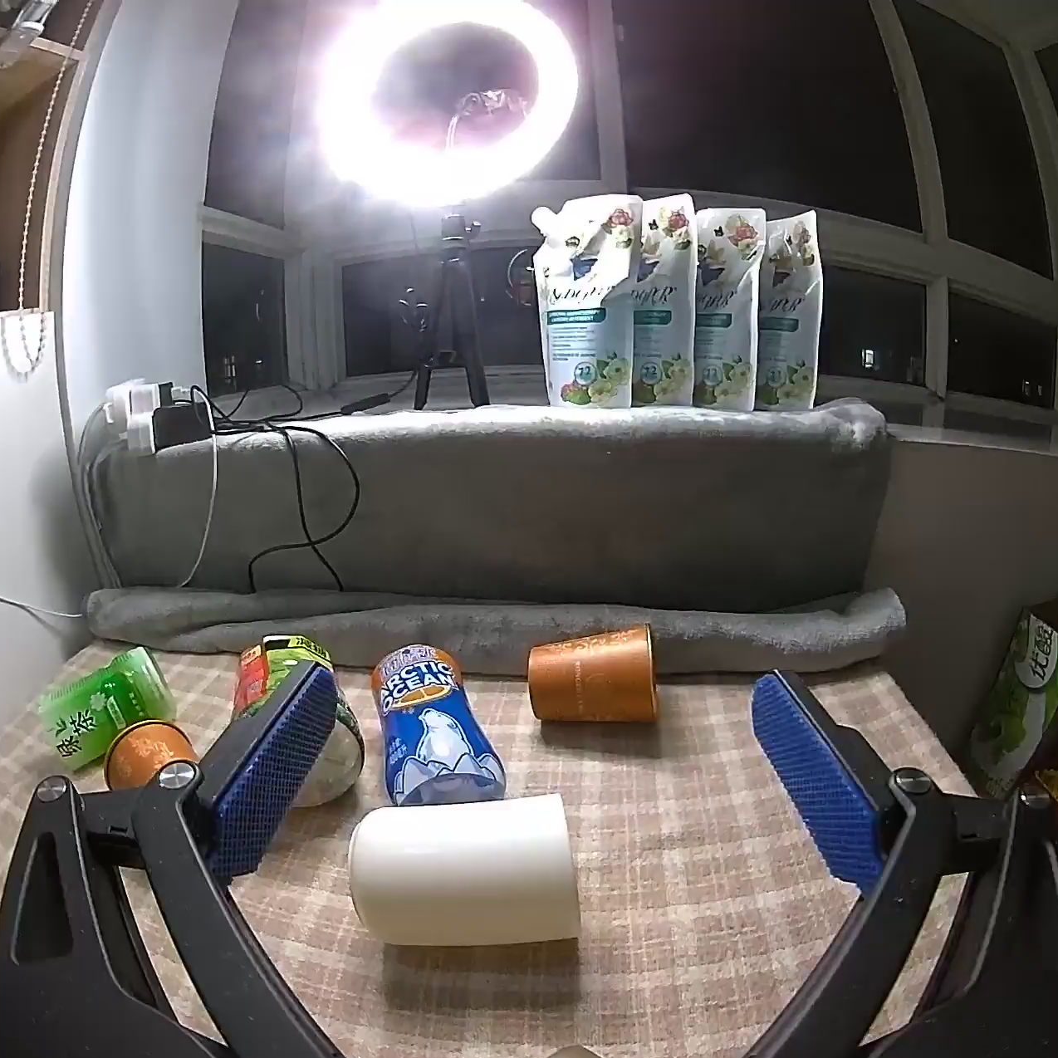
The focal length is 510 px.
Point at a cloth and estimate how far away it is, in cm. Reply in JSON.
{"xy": [360, 628], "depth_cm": 40.5}
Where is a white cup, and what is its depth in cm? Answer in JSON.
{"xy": [470, 871], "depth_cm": 17.0}
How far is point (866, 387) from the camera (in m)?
1.076
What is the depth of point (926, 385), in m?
1.061
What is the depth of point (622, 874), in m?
0.224
